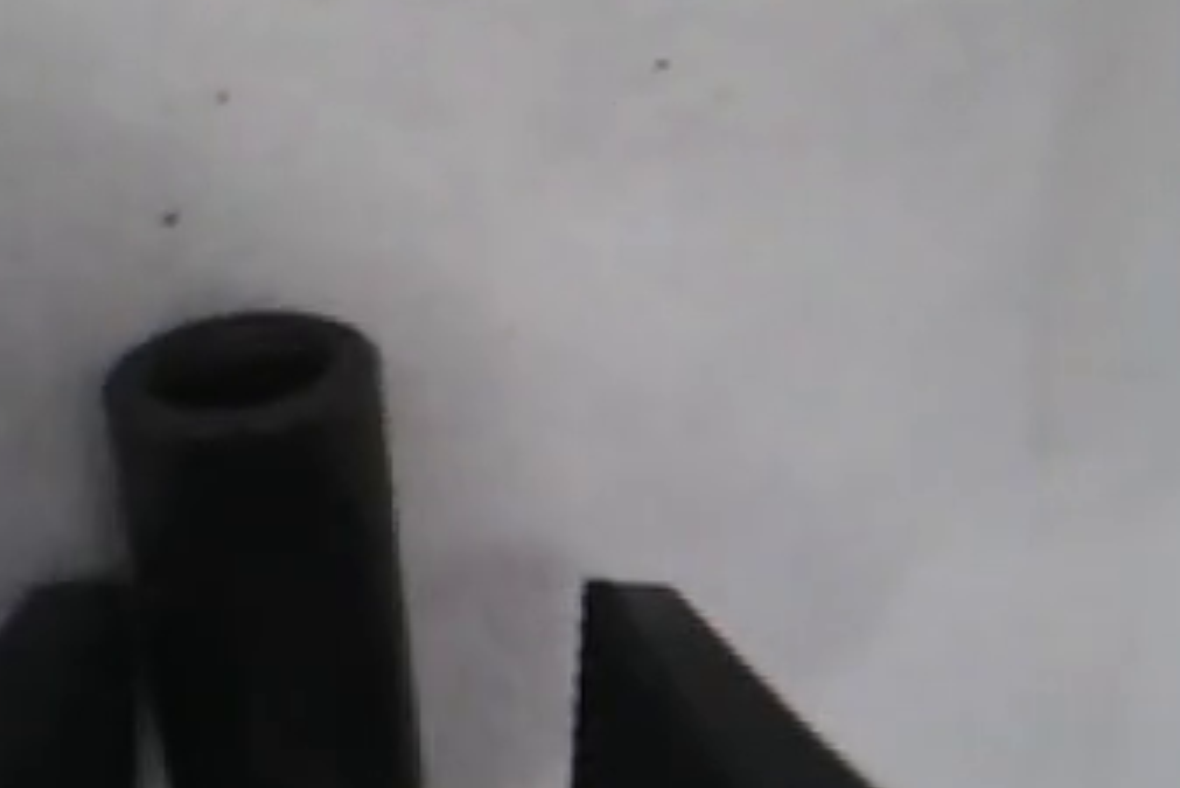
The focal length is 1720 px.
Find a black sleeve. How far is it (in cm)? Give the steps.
Position in the image: (264, 593)
Edges: (140, 613), (400, 577)
Span in pixels = √((400 − 140)² + (613 − 577)²) = 262 px
Actual span ≈ 1.7 cm
Distance from the camera = focal length × actual span ÷ span in pixels = 1720 × 1.7 ÷ 262 = 11.2 cm
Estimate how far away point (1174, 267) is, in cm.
15.1
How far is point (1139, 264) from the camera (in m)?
0.149
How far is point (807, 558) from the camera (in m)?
0.145
